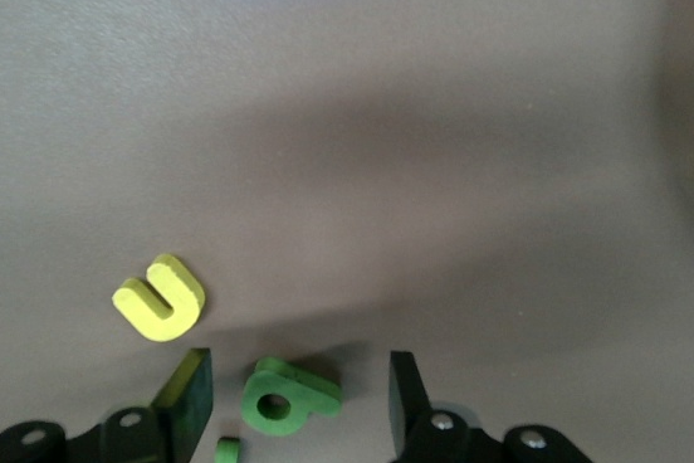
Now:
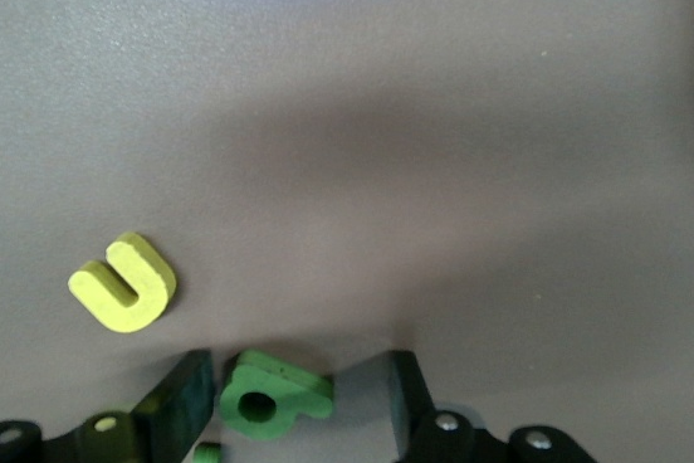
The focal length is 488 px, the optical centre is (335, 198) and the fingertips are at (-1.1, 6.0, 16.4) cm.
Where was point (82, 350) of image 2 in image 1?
[120, 356]
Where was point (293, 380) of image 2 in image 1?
[305, 383]
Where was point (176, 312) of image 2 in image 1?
[204, 322]
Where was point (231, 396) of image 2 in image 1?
[251, 397]
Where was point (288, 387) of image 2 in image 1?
[301, 389]
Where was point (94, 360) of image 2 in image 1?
[131, 365]
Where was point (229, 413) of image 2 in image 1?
[249, 412]
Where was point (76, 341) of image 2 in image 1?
[115, 348]
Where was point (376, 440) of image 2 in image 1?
[377, 437]
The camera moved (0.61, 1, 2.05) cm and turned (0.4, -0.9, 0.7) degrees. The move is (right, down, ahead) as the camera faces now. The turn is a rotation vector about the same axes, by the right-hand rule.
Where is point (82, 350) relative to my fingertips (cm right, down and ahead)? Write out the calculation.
In image 1: (120, 356)
Lens distortion: small
Without the rotation = (120, 356) rotated by (-0.4, 0.9, -0.7) degrees = (131, 361)
Disparity in x = 131 − 82 = 49 px
Pixels from centre = 131 − 335 = -204 px
Depth = (focal length × move right − pixels from centre × move ahead) ÷ disparity = (488 × 0.61 − (-204) × 2.05) ÷ 49 = (297.68 − (-418.2)) ÷ 49 = 715.88 ÷ 49 = 14.6 cm
Right of the camera = (x − centre x) × depth ÷ focal length = (82 − 335) × 14.6 ÷ 488 = -7.6 cm
Down from the camera = (y − centre y) × depth ÷ focal length = (350 − 198) × 14.6 ÷ 488 = 4.5 cm
Offset = (right, down, depth) − fingertips = (-7.6, 4.5, 14.6) − (-1.1, 6.0, 16.4) = (-6.5, -1.5, -1.8) cm
Between the fingers? no
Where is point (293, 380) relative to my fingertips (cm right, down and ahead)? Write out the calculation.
In image 1: (305, 383)
Lens distortion: small
Without the rotation = (305, 383) rotated by (-0.4, 0.9, -0.7) degrees = (315, 387)
Disparity in x = 315 − 293 = 22 px
Pixels from centre = 315 − 335 = -20 px
Depth = (focal length × move right − pixels from centre × move ahead) ÷ disparity = (488 × 0.61 − (-20) × 2.05) ÷ 22 = (297.68 − (-41)) ÷ 22 = 338.68 ÷ 22 = 15.4 cm
Right of the camera = (x − centre x) × depth ÷ focal length = (293 − 335) × 15.4 ÷ 488 = -1.3 cm
Down from the camera = (y − centre y) × depth ÷ focal length = (380 − 198) × 15.4 ÷ 488 = 5.7 cm
Offset = (right, down, depth) − fingertips = (-1.3, 5.7, 15.4) − (-1.1, 6.0, 16.4) = (-0.2, -0.3, -1.0) cm
Between the fingers? yes
